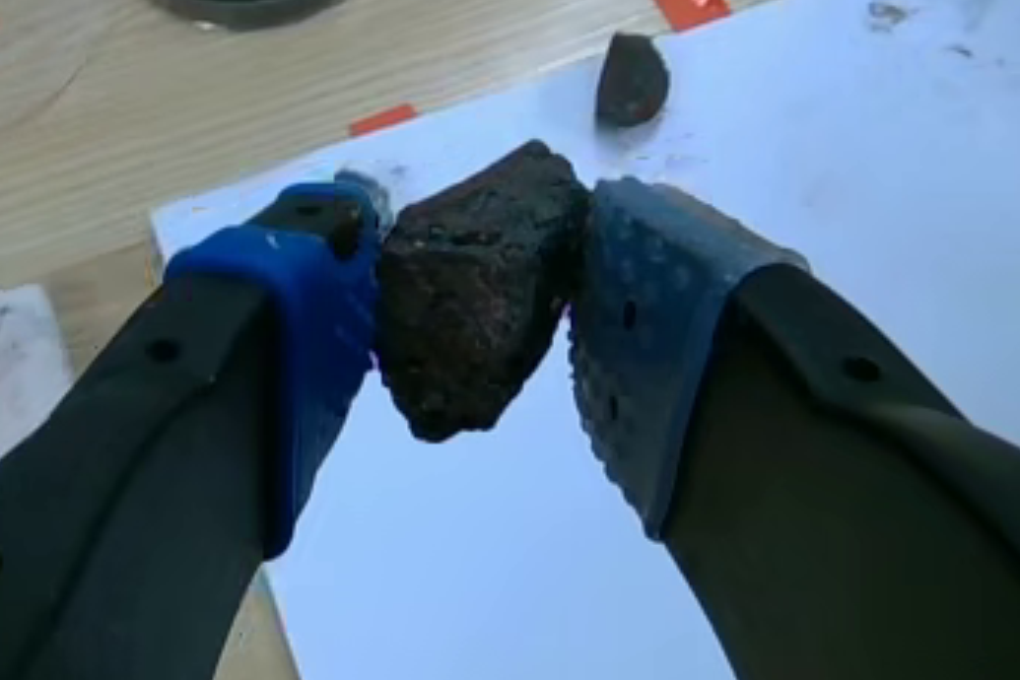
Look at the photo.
> Jaw opening for the separate dark rock located at (x=483, y=264)? Reply in plain English.
22 millimetres wide.
> How far back from the lens is the separate dark rock located at (x=483, y=264)? Reply in plain English.
Roughly 132 millimetres from the viewpoint.
> how far away is the paper sheet located at (x=974, y=125) from the separate dark rock located at (x=483, y=264)
Reply in plain English.
approx 250 millimetres
